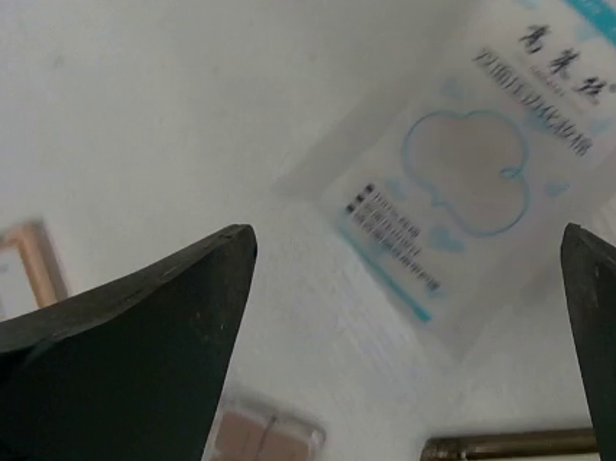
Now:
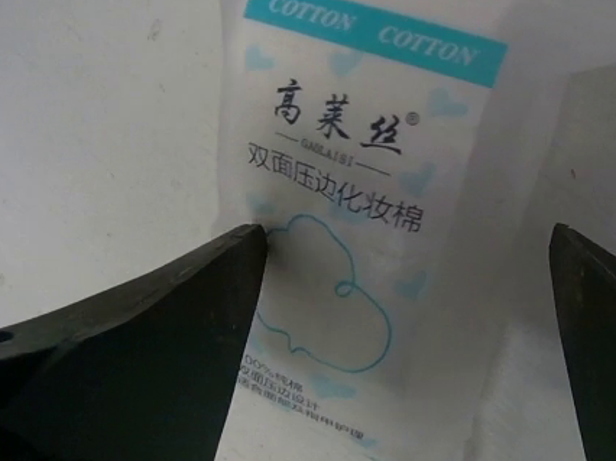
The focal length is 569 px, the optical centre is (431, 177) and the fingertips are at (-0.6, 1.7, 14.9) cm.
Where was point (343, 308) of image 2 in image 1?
[498, 185]
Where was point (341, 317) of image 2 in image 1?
[492, 191]
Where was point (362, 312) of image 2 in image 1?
[511, 193]
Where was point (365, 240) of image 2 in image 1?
[544, 147]
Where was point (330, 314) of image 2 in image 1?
[485, 186]
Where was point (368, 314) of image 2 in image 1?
[514, 196]
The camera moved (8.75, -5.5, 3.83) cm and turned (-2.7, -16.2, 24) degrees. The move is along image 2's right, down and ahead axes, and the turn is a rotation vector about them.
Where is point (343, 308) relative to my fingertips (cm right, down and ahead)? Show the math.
Same point in image 1: (498, 185)
Lens distortion: small
With the camera's turn undone = (498, 185) rotated by (2.7, 16.2, -24) degrees = (658, 93)
Shift in x = 658 - 343 = 315 px
Pixels from centre = 658 - 431 = 227 px
Depth = (focal length * move right - pixels from centre * move ahead) / shift = (569 * 8.75 - 227 * 3.83) / 315 = (4978.75 - 869.41) / 315 = 4109.34 / 315 = 13.0 cm
Right of the camera = (x - centre x) * depth / focal length = (343 - 431) * 13.0 / 569 = -2.0 cm
Down from the camera = (y - centre y) * depth / focal length = (308 - 177) * 13.0 / 569 = 3.0 cm
From the fingertips = (right, down, depth) - fingertips = (-2.0, 3.0, 13.0) - (-0.6, 1.7, 14.9) = (-1.4, 1.3, -1.9) cm
Between the fingers? yes
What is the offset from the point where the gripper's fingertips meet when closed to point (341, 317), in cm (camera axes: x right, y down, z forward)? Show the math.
Same point in image 1: (492, 191)
Lens distortion: small
With the camera's turn undone = (492, 191) rotated by (2.7, 16.2, -24) degrees = (654, 102)
Shift in x = 654 - 341 = 313 px
Pixels from centre = 654 - 431 = 223 px
Depth = (focal length * move right - pixels from centre * move ahead) / shift = (569 * 8.75 - 223 * 3.83) / 313 = (4978.75 - 854.09) / 313 = 4124.66 / 313 = 13.2 cm
Right of the camera = (x - centre x) * depth / focal length = (341 - 431) * 13.2 / 569 = -2.1 cm
Down from the camera = (y - centre y) * depth / focal length = (317 - 177) * 13.2 / 569 = 3.2 cm
From the fingertips = (right, down, depth) - fingertips = (-2.1, 3.2, 13.2) - (-0.6, 1.7, 14.9) = (-1.5, 1.5, -1.7) cm
Between the fingers? yes
